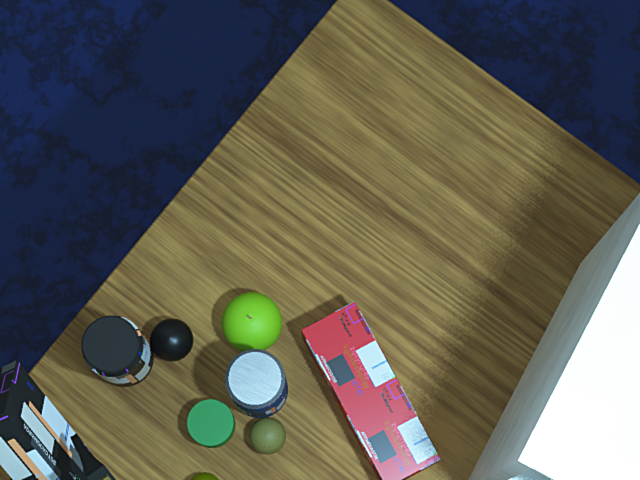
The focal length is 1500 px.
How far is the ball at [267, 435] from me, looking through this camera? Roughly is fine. Roughly 1.7 m
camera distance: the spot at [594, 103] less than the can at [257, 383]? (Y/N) N
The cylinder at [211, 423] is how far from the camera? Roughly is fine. Roughly 1.7 m
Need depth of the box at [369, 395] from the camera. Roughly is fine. Roughly 1.7 m
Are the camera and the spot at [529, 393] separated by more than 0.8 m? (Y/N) Y
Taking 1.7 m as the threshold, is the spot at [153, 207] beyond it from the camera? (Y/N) Y
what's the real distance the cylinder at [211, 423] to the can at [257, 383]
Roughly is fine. Roughly 0.1 m
